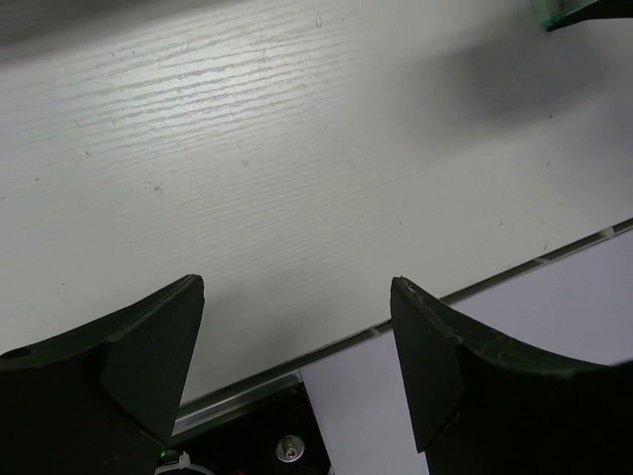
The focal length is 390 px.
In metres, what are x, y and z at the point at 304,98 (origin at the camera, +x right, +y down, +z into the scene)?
(-0.003, -0.090, 0.243)

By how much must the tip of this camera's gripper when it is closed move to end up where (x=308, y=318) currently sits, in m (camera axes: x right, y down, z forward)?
(0.005, 0.035, 0.113)

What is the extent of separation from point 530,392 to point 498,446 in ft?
0.063

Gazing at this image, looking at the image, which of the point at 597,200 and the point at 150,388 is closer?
the point at 150,388

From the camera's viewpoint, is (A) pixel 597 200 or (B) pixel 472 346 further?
(A) pixel 597 200

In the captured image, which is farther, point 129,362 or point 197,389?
point 197,389

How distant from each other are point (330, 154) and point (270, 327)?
0.392 ft

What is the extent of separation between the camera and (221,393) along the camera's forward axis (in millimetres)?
256

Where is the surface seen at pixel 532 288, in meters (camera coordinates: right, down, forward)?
(0.175, 0.037, 0.302)

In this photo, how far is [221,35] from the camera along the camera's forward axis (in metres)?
0.228

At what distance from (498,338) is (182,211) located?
195 mm

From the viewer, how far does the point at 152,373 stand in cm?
10.4

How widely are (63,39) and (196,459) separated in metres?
0.257

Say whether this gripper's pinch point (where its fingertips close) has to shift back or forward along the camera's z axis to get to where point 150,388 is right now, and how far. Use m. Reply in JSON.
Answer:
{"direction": "back", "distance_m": 0.046}

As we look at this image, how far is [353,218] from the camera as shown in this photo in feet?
0.857

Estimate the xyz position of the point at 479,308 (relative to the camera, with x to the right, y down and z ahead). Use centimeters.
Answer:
(12.9, 5.1, 29.2)

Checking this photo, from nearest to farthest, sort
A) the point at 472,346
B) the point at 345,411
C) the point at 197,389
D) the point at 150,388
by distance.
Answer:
the point at 472,346, the point at 150,388, the point at 197,389, the point at 345,411

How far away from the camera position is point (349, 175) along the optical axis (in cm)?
25.7

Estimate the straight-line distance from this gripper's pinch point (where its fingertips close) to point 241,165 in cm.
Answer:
11.6

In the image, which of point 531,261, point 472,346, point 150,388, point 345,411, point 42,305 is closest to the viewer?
point 472,346

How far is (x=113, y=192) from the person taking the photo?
225 mm

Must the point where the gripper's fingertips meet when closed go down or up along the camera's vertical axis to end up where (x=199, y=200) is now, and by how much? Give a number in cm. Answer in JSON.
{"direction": "up", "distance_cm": 4.2}

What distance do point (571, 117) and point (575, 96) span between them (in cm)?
1.6

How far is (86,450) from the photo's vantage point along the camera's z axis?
0.076m

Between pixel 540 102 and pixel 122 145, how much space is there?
29.0 cm

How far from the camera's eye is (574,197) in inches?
11.92

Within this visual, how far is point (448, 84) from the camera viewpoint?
0.871ft
